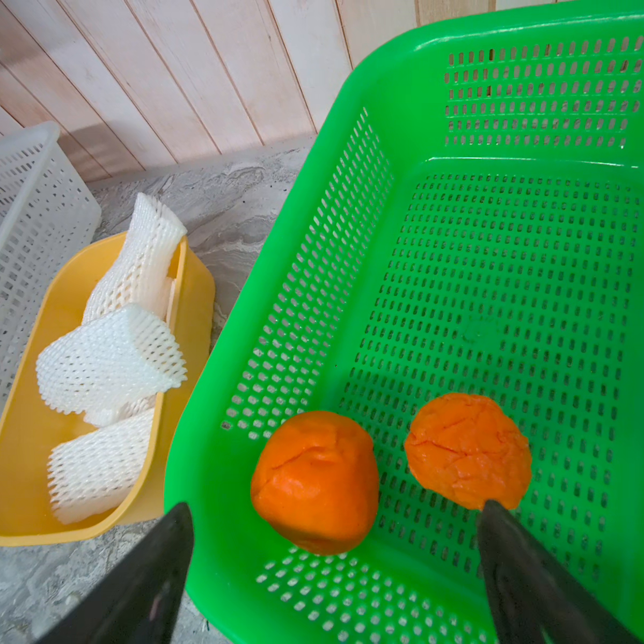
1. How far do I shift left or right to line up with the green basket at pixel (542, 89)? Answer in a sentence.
Lining my fingers up with the green basket at pixel (542, 89) takes a sideways move of 0.145 metres right.
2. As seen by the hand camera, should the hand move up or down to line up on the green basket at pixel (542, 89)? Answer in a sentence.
In the wrist camera frame, the gripper points at the green basket at pixel (542, 89) by going up.
